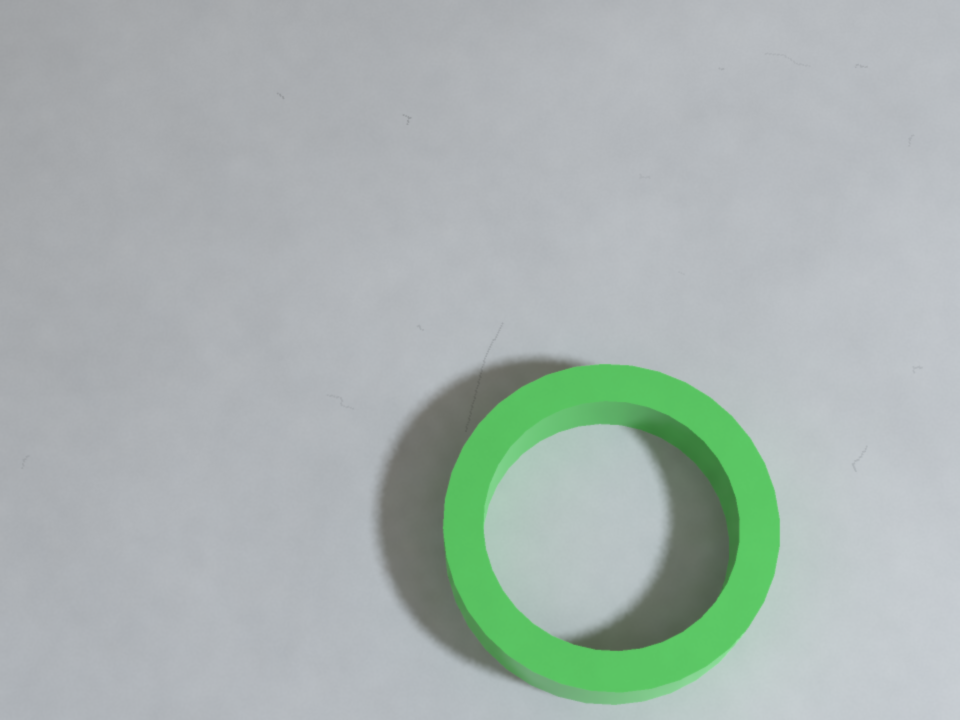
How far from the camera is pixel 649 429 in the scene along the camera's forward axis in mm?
581

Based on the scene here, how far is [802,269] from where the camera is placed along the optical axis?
602mm

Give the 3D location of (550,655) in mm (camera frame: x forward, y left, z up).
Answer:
(537, -20, -85)

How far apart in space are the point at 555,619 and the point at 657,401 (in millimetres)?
73

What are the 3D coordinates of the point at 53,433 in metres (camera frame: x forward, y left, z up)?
(0.583, 0.134, -0.023)

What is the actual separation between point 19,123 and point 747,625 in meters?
0.289

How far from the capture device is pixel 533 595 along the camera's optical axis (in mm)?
567

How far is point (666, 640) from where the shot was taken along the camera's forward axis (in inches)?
21.21

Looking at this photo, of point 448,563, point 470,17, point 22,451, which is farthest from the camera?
point 470,17

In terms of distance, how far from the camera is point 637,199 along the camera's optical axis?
61.0 centimetres

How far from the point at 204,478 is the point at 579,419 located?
118 mm

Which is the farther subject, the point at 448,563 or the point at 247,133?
the point at 247,133

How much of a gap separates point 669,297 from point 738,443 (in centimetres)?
6.3

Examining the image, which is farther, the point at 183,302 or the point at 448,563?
the point at 183,302

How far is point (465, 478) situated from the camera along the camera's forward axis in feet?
1.819

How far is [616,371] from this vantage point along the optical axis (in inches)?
22.26

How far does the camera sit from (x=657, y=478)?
0.579 metres

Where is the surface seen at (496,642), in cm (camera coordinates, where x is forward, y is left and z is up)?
(53.8, -0.5, -8.2)

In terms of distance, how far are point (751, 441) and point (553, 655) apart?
88mm

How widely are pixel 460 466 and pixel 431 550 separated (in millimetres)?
33

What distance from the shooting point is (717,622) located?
541 mm

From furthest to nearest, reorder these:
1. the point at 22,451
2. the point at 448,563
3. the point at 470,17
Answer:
the point at 470,17, the point at 22,451, the point at 448,563
